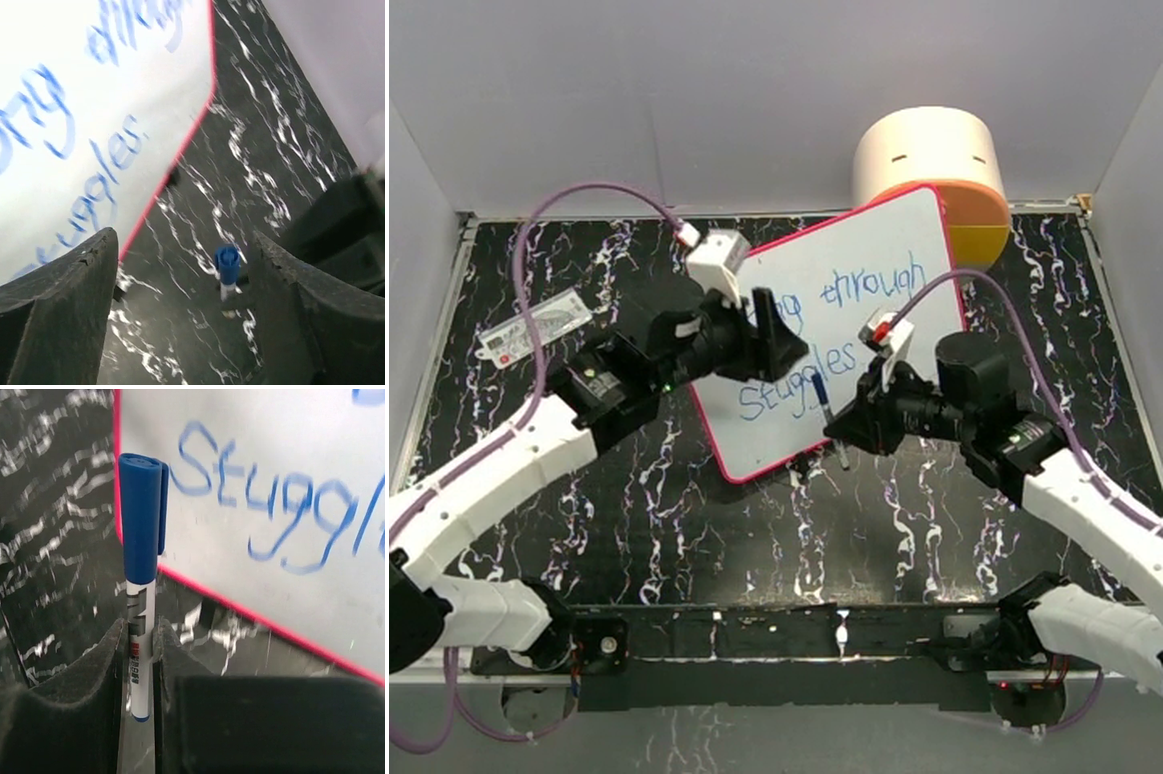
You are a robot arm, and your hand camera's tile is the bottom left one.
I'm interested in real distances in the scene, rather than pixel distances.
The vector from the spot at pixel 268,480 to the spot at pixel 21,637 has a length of 29.3cm.
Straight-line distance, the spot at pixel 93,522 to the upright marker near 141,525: 29.5cm.
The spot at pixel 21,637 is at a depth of 35.5cm.
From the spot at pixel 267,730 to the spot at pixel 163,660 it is 6.4cm.
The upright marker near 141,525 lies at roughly 9.9cm from the camera.
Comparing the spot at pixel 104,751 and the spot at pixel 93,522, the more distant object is the spot at pixel 93,522.
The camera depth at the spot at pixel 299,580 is 24.4cm.
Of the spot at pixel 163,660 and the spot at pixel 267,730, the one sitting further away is the spot at pixel 163,660.
